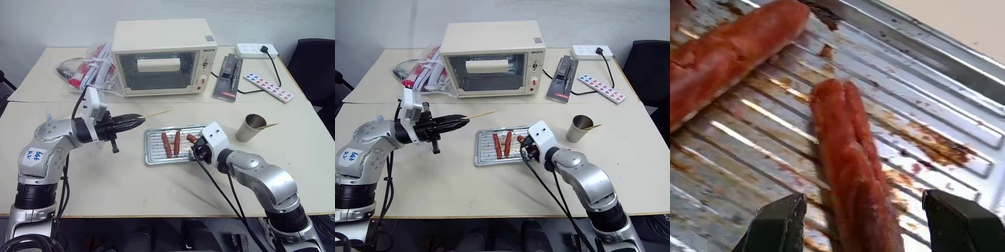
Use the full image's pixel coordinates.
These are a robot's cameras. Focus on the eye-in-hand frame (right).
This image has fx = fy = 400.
**Question:** Does the spot at (783, 206) lie farther from the camera than the spot at (936, 53)? (yes/no)
**Answer:** No

**Question:** Does the spot at (701, 16) lie farther from the camera than the spot at (732, 211)? (yes/no)
**Answer:** Yes

**Question:** Does the spot at (975, 159) lie farther from the camera than the spot at (843, 5)? (yes/no)
**Answer:** No

**Question:** i need the depth for the spot at (988, 62)
**Answer:** Roughly 17.3 cm.

**Question:** Measure the straight-line distance from the spot at (701, 16) to the spot at (783, 206).
**Answer:** The distance is about 11.7 cm.

**Question:** In three-dimensional space, how far apart are the spot at (843, 5) and the spot at (988, 62)?
**Answer:** My estimate is 6.8 cm.

